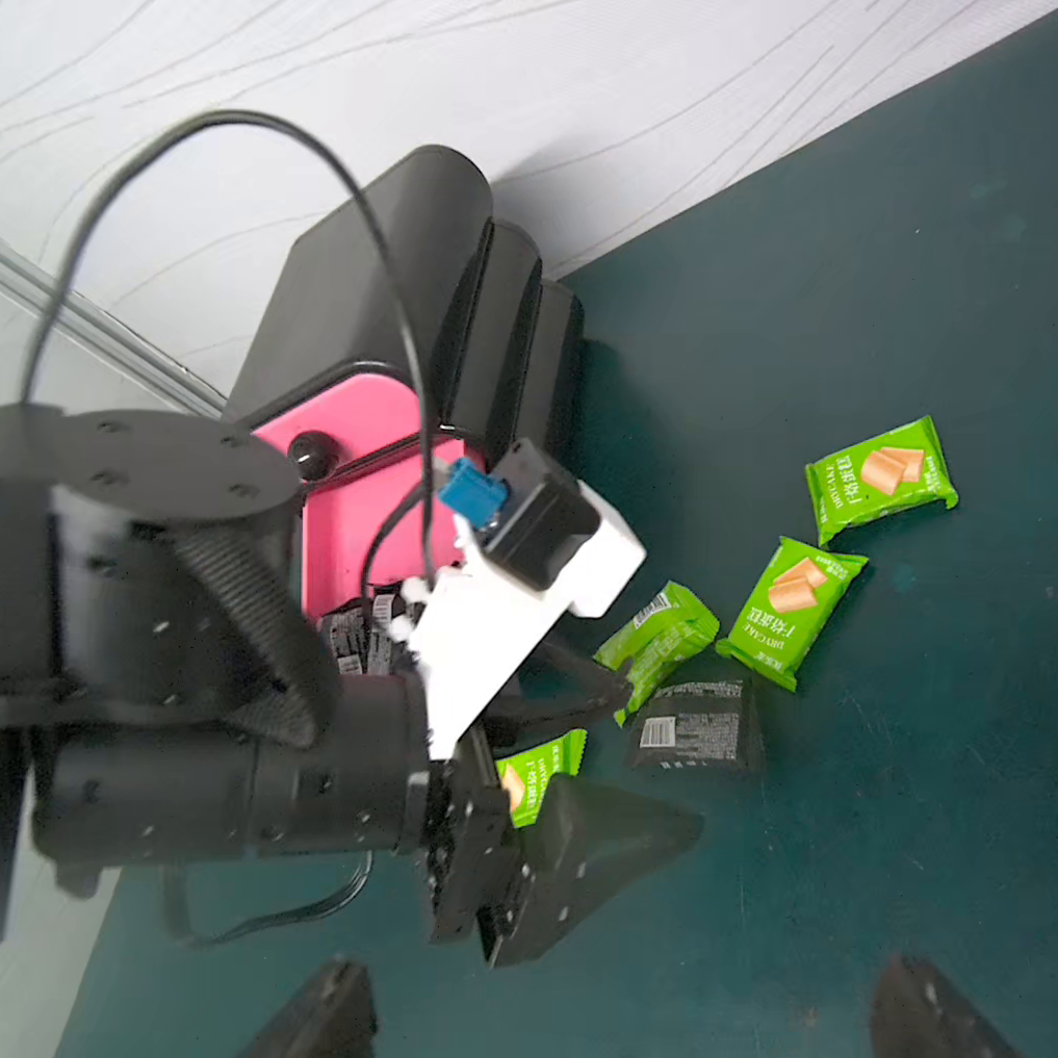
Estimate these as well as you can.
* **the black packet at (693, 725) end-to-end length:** 0.08 m
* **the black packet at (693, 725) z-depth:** 0.38 m
